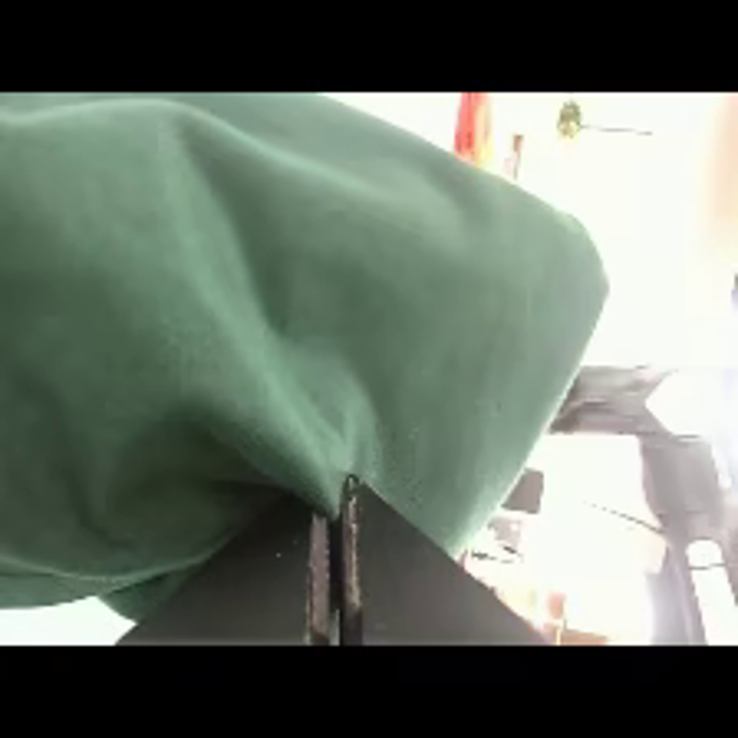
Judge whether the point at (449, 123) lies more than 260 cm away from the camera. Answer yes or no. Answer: no
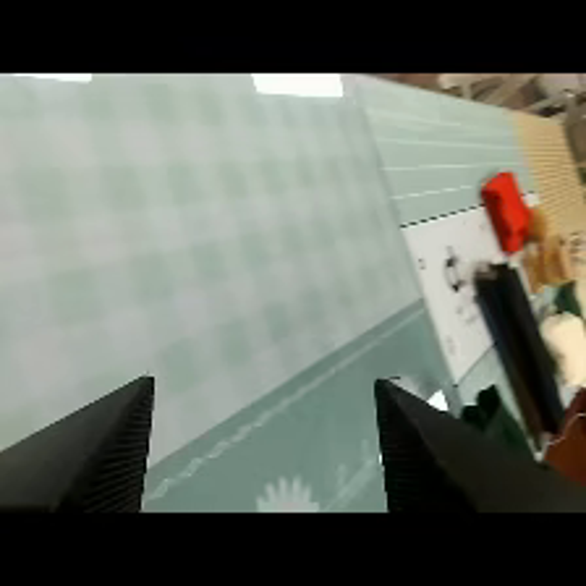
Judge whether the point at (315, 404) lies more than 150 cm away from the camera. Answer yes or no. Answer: no
